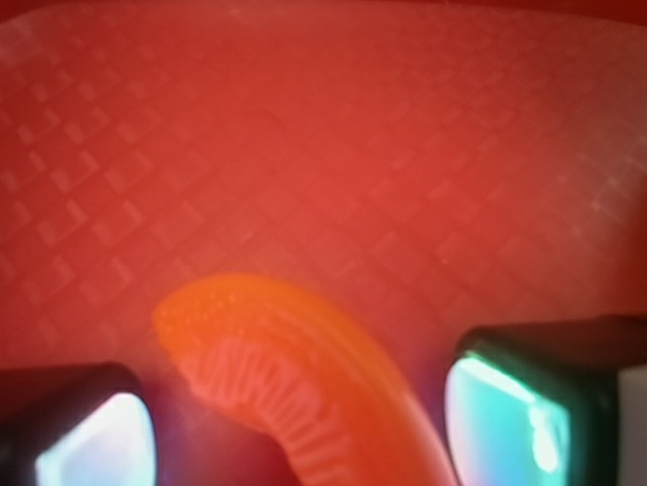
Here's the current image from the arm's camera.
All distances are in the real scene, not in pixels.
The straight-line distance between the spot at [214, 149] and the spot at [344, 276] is 0.04 meters.
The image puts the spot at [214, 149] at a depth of 0.09 meters.
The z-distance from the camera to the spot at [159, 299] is 0.08 meters.
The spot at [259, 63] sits 0.10 meters from the camera.
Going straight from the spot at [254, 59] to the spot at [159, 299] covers 0.06 meters.
